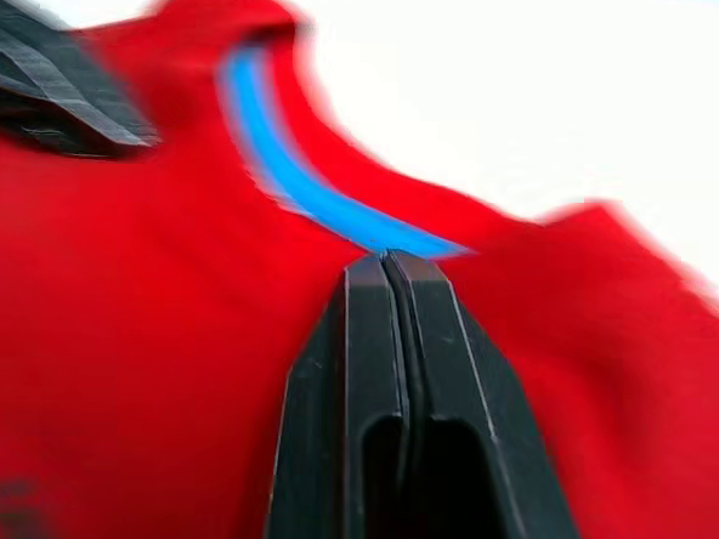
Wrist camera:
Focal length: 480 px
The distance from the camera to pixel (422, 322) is 6.6 cm.
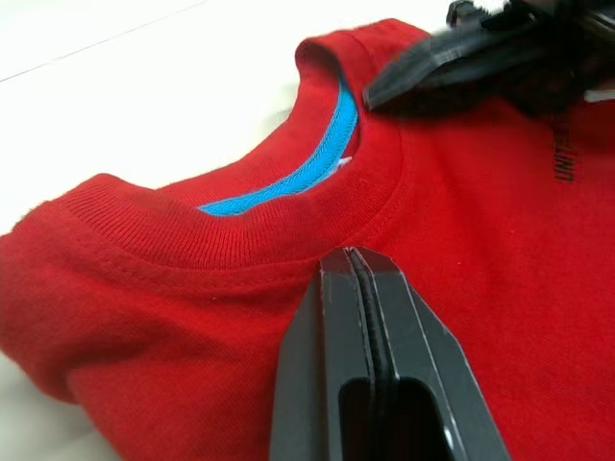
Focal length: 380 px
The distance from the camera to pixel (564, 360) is 9.2 cm.
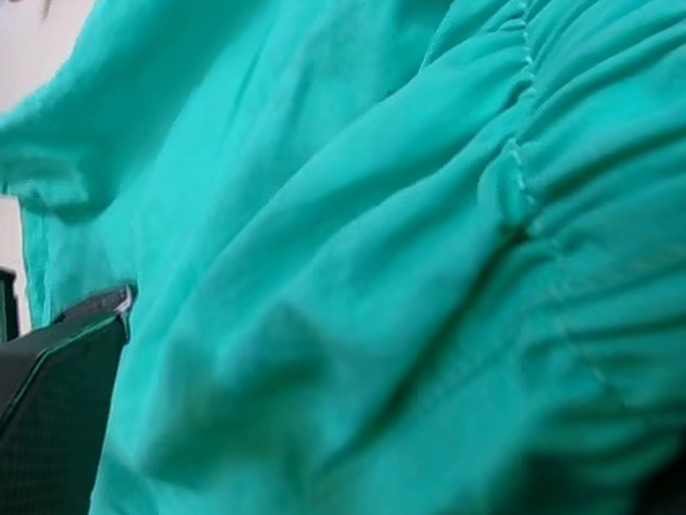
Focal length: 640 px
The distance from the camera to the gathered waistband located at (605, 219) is 6.3 cm.
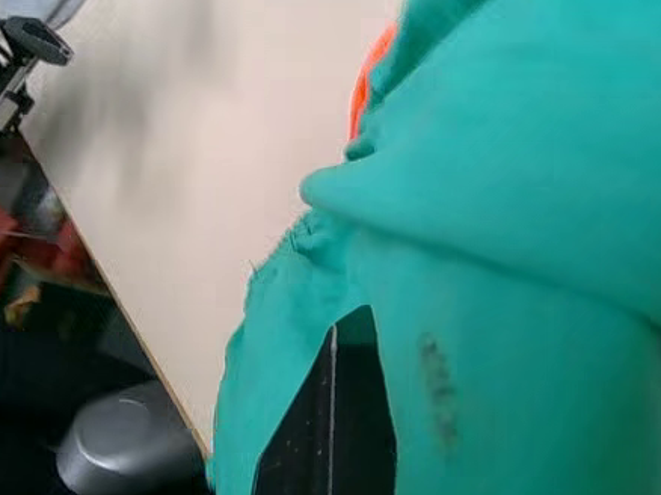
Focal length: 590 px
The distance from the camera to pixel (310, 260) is 12.7 cm.
